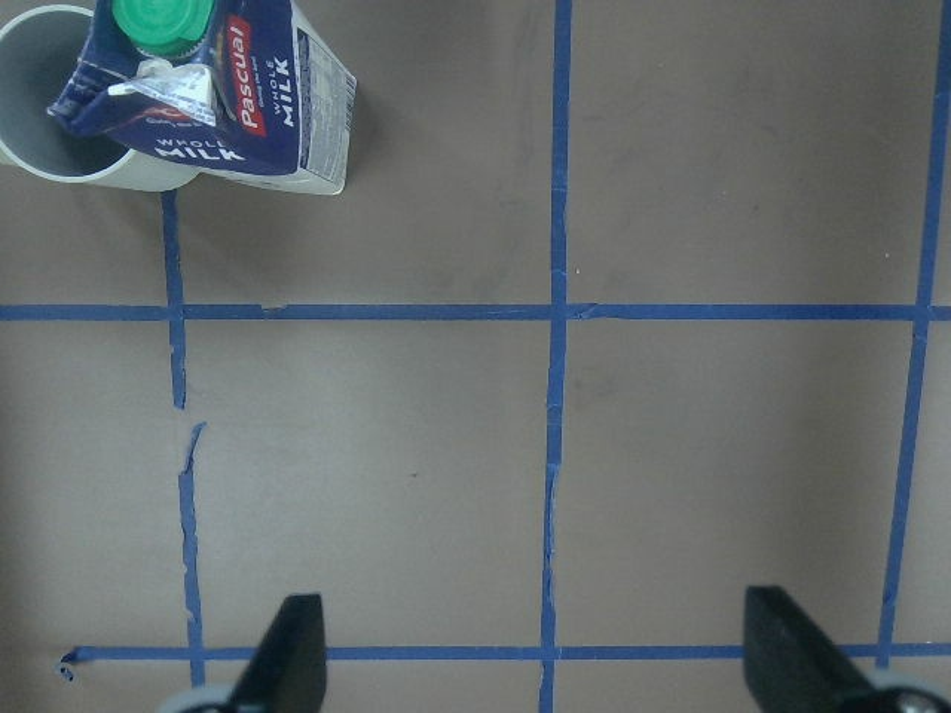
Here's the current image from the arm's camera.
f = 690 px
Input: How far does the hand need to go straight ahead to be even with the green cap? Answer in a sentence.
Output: The remaining forward travel before the fingers are even with the green cap is 8.4 centimetres.
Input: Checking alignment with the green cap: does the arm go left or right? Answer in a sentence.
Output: Compared with the jaws, the green cap is off to the left.
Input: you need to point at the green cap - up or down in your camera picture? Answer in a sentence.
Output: Seen from the hand camera, aiming at the green cap calls for a shift up.
